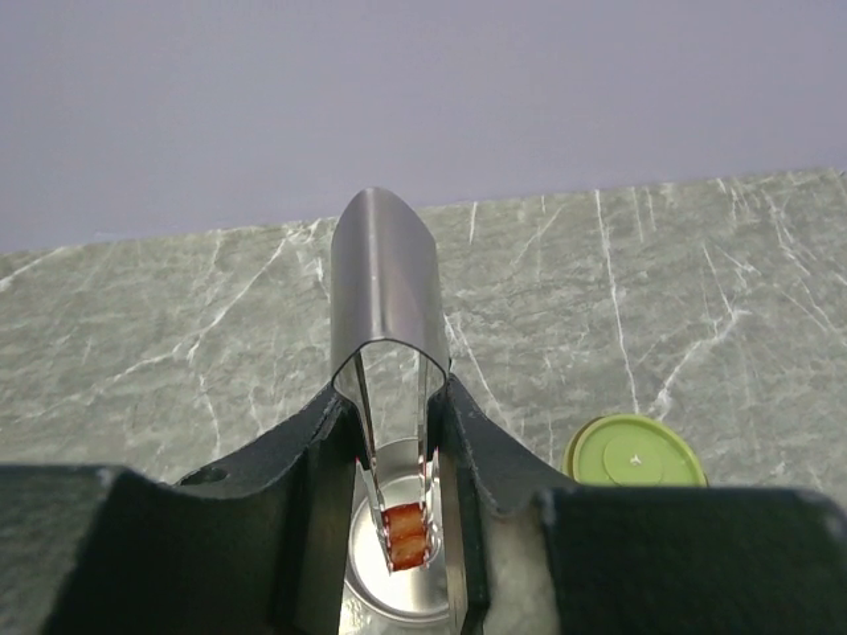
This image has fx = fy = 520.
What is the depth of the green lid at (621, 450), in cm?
42.2
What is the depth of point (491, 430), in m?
0.10
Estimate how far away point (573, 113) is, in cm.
52.9
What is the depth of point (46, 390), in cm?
44.3
